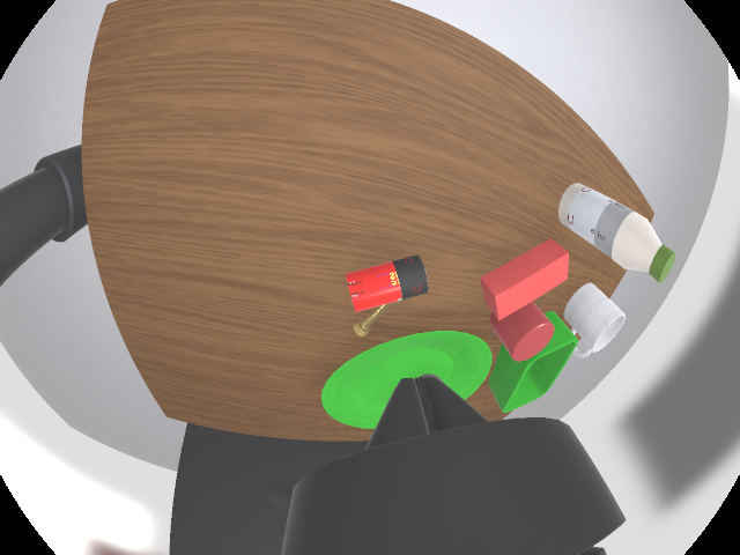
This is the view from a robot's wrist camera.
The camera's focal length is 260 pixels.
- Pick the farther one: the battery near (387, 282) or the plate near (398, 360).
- The plate
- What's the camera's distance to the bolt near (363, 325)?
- 24.6 centimeters
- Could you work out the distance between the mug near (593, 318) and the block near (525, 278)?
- 17.2 centimeters
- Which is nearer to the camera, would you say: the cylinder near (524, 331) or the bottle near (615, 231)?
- The bottle
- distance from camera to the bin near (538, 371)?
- 36.8 centimeters
